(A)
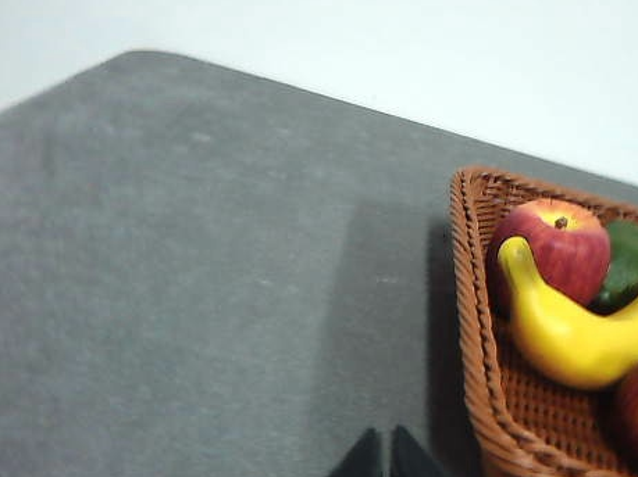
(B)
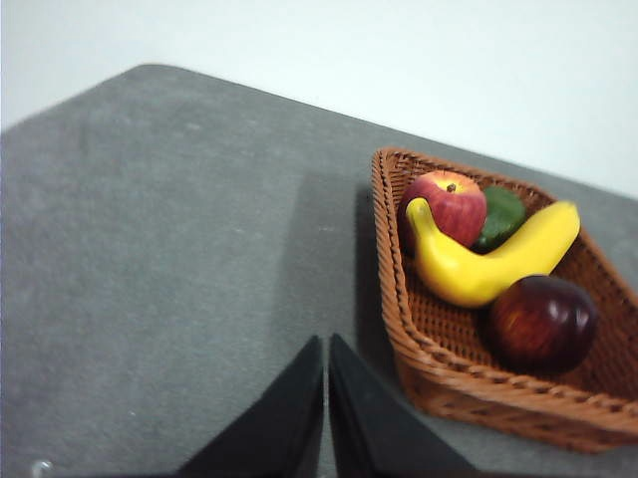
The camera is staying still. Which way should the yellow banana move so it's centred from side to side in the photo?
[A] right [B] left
B
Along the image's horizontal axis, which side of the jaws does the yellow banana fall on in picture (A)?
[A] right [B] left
A
